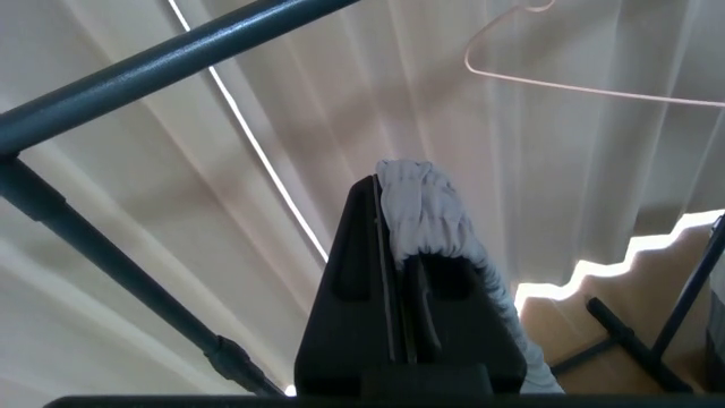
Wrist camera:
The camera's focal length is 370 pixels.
Would you say the spot at pixel <34, 84> is behind the spot at pixel <301, 229>, depth-wise, from the camera's view? Answer yes or no. No
Where along the depth axis is the spot at pixel <508, 231>, counting from the camera? Roughly is fine. 78 centimeters
please estimate depth for the spot at pixel <676, 324>
Roughly is fine. 75 centimeters
Which lies at the greater depth: the spot at pixel <475, 135> or the spot at pixel <22, 85>? The spot at pixel <475, 135>
Let me know the depth of the spot at pixel <45, 309>. Roughly is fine. 58 centimeters
The spot at pixel <676, 324> is how far from the spot at pixel <475, 135>? Roughly is fine. 62 centimeters
